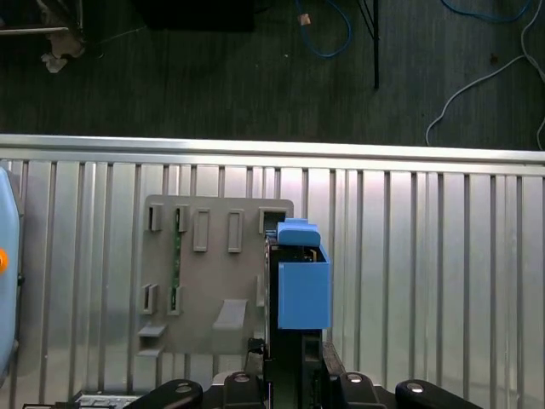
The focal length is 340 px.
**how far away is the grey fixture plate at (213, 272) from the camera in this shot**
46.4 cm

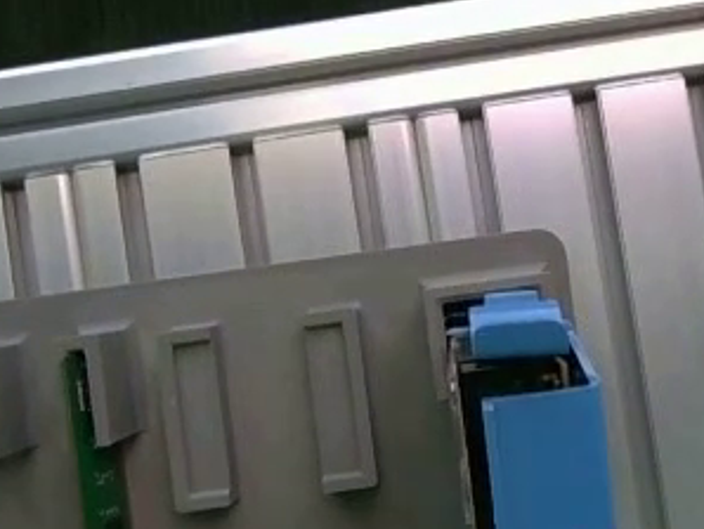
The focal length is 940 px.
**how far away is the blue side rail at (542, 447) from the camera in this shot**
15.8 cm

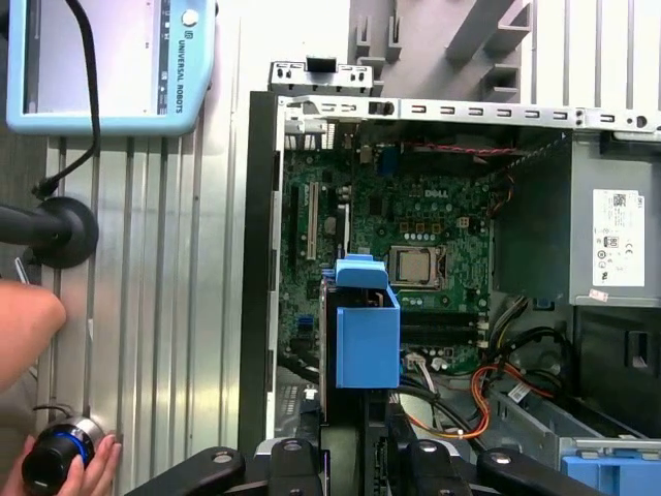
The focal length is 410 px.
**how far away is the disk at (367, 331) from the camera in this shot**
12.5 cm

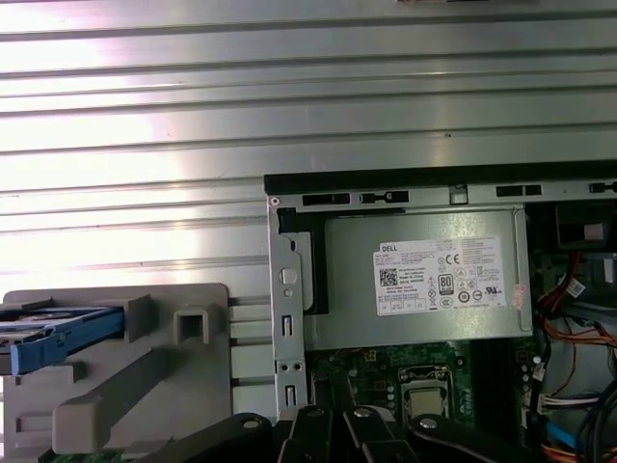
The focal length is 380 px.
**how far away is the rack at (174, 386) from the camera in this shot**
36.8 cm

